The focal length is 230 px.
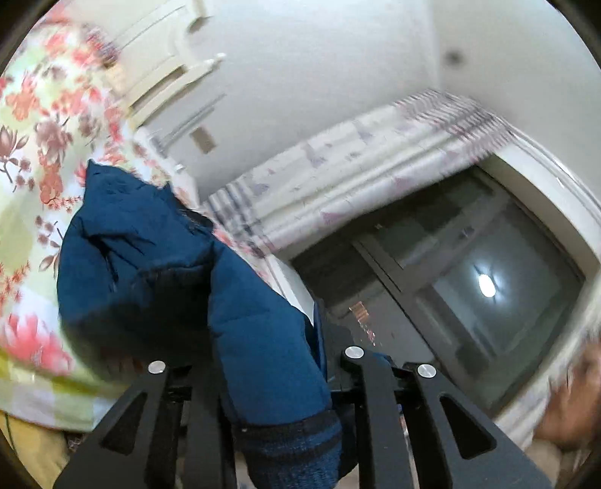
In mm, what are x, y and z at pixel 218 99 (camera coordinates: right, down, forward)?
(-459, -811, 1071)

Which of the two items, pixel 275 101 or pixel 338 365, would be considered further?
pixel 275 101

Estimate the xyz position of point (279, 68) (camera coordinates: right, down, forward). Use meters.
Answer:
(-0.124, -1.025, 1.078)

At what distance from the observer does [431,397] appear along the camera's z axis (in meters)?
0.05

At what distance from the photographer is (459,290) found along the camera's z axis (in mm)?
1024

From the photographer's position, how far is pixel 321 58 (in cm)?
111.0

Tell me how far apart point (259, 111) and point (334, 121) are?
0.56 metres

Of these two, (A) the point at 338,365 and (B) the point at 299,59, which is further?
(B) the point at 299,59

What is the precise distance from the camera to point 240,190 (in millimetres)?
1220

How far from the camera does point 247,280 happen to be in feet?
0.27

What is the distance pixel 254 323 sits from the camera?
7.0cm

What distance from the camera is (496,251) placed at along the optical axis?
1012 millimetres

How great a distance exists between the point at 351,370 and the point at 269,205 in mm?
1168

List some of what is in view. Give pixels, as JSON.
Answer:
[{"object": "blue jacket", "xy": [148, 263]}, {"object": "flowery bed", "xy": [31, 123]}]

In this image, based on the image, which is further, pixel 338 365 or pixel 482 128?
pixel 482 128

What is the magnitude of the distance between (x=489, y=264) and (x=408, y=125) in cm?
95.3

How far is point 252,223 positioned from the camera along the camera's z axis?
3.770 ft

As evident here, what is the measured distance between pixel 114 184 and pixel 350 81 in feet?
5.20
